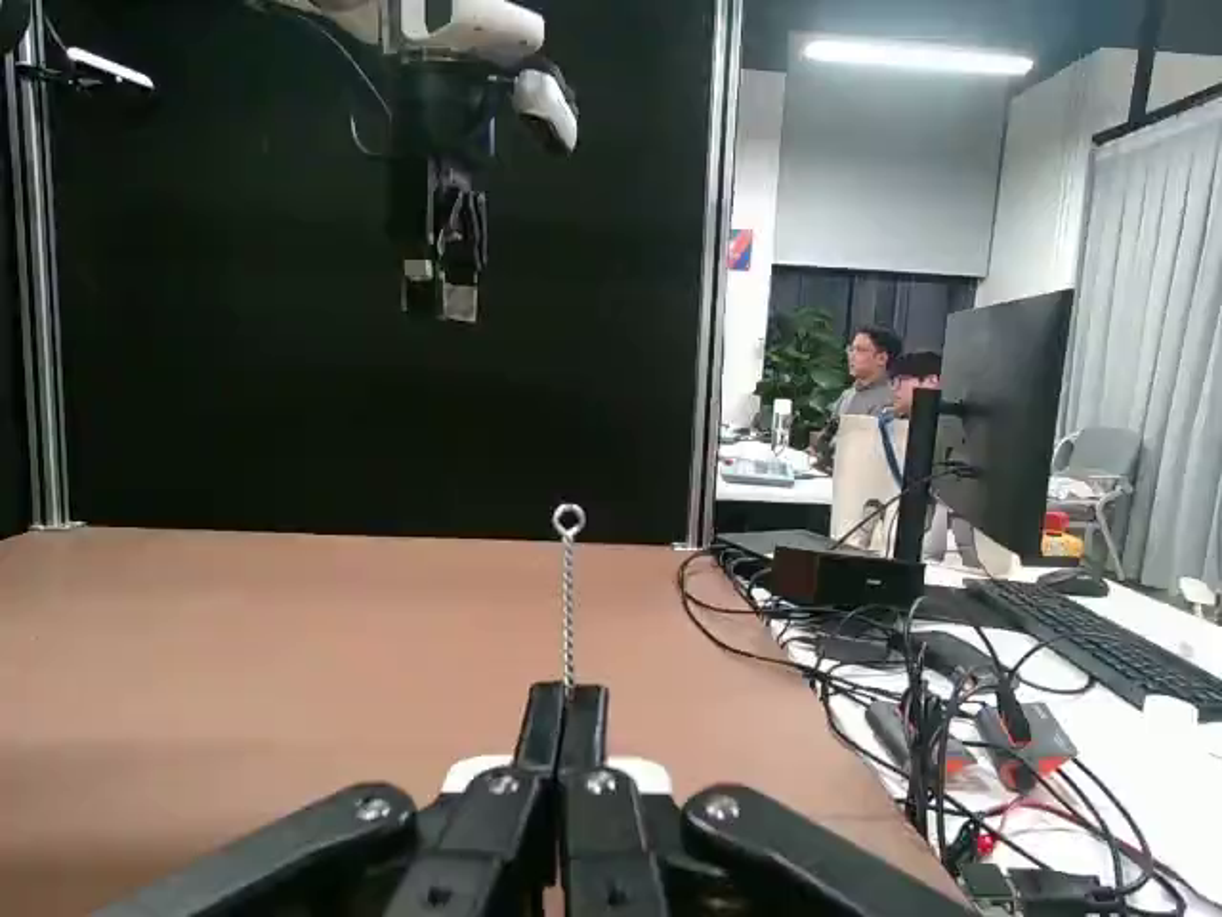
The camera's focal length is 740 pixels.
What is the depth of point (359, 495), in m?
1.335
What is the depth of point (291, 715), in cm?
68.1
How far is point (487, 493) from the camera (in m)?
1.345
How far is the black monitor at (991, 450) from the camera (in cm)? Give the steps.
Actual size ≈ 31.0 cm
Edge pixels: (981, 530), (1011, 303)
Size in the image = √((1011 − 981)² + (530 − 303)²) = 229 px
Depth = focal length × actual size / size in the image = 740 × 31.0 / 229 = 100.2 cm
